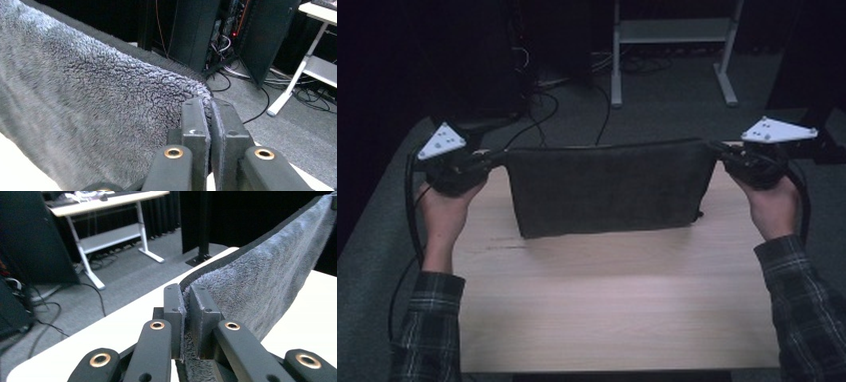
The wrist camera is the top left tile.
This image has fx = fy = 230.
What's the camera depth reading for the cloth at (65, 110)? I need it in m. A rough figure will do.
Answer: 0.2 meters
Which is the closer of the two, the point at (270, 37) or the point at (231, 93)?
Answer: The point at (270, 37)
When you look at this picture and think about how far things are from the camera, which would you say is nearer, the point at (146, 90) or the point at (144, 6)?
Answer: The point at (146, 90)
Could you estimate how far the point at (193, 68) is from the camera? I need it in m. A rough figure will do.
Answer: 1.8 meters
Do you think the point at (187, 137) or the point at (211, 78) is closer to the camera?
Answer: The point at (187, 137)
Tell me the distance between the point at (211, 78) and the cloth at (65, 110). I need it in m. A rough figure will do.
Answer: 1.9 meters
